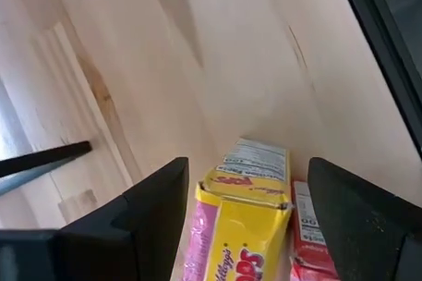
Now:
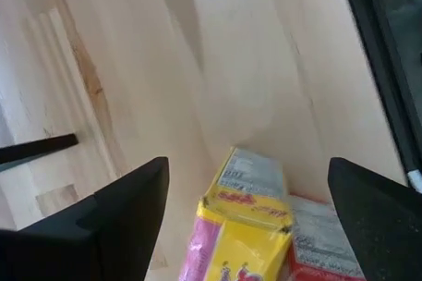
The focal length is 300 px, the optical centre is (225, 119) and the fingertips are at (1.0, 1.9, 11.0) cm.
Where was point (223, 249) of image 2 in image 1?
[222, 231]
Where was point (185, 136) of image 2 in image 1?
[192, 132]
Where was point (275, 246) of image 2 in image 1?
[273, 224]
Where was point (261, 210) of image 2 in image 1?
[257, 191]
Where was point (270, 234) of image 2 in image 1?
[266, 213]
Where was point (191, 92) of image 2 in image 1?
[194, 90]
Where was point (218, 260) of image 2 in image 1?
[218, 242]
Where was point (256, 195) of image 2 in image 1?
[253, 178]
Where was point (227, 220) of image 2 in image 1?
[223, 202]
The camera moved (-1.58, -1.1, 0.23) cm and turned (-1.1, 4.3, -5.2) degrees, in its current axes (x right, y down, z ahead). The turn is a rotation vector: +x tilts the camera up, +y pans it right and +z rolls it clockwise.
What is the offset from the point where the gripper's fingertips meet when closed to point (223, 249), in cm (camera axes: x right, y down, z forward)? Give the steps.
Same point in image 1: (222, 231)
Lens distortion: small
Corrected for the turn = (222, 231) rotated by (1.1, -4.3, 5.2) degrees = (190, 223)
Disparity in x = 190 − 223 = -33 px
Pixels from centre = 190 − 225 = -35 px
Depth = (focal length × move right − pixels from centre × move ahead) / disparity = (300 × (-1.58) − (-35) × 0.23) / (-33) = (-474 − (-8.05)) / (-33) = -465.95 / (-33) = 14.1 cm
Right of the camera = (x − centre x) × depth / focal length = (223 − 225) × 14.1 / 300 = -0.1 cm
Down from the camera = (y − centre y) × depth / focal length = (249 − 119) × 14.1 / 300 = 6.1 cm
Offset = (right, down, depth) − fingertips = (-0.1, 6.1, 14.1) − (1.0, 1.9, 11.0) = (-1.1, 4.2, 3.1) cm
Between the fingers? no
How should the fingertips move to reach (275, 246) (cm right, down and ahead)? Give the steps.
Same point in image 1: (273, 224)
Lens distortion: small
Corrected for the turn = (273, 224) rotated by (1.1, -4.3, 5.2) degrees = (241, 220)
Disparity in x = 241 − 275 = -34 px
Pixels from centre = 241 − 225 = 16 px
Depth = (focal length × move right − pixels from centre × move ahead) / disparity = (300 × (-1.58) − 16 × 0.23) / (-34) = (-474 − 3.68) / (-34) = -477.68 / (-34) = 14.0 cm
Right of the camera = (x − centre x) × depth / focal length = (275 − 225) × 14.0 / 300 = 2.3 cm
Down from the camera = (y − centre y) × depth / focal length = (246 − 119) × 14.0 / 300 = 5.9 cm
Offset = (right, down, depth) − fingertips = (2.3, 5.9, 14.0) − (1.0, 1.9, 11.0) = (1.3, 4.0, 3.0) cm
Between the fingers? no
